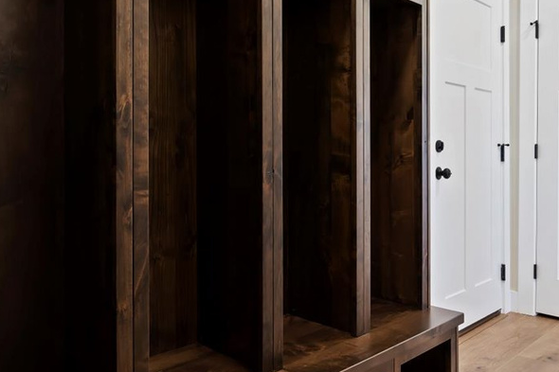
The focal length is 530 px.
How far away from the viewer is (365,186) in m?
1.78

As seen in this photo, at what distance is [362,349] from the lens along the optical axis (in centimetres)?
164

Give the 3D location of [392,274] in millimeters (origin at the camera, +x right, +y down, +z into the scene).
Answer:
(431, 335, 2149)

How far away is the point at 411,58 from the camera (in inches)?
79.9

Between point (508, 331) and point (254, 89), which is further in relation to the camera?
point (508, 331)

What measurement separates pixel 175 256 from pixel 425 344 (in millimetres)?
868

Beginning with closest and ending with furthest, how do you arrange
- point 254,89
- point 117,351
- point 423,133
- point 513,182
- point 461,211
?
point 117,351
point 254,89
point 423,133
point 461,211
point 513,182

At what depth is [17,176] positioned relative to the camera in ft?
4.03

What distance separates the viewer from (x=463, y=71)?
3.06 meters

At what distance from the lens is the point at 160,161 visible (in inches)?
61.2

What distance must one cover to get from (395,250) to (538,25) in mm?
2196

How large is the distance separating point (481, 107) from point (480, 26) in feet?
1.57

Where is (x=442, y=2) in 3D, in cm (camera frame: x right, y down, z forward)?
(86, -98, 286)

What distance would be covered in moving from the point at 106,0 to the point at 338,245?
1081 mm

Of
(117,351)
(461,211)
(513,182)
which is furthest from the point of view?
(513,182)

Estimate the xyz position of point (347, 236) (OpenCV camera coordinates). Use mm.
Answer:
(215, 159, 1781)

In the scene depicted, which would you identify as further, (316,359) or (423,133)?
(423,133)

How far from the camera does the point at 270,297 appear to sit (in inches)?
57.7

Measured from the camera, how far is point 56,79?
1.27 meters

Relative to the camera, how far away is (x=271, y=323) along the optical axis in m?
1.47

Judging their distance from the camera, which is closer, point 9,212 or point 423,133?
point 9,212

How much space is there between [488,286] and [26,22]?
3049 mm

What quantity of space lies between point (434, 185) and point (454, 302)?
68 centimetres
